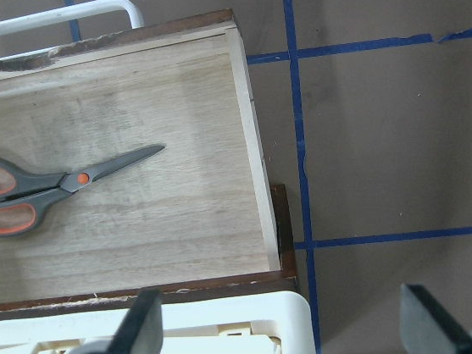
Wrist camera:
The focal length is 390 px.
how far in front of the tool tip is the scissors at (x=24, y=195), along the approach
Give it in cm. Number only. 20.5
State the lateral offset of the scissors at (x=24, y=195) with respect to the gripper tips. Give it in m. left 0.224
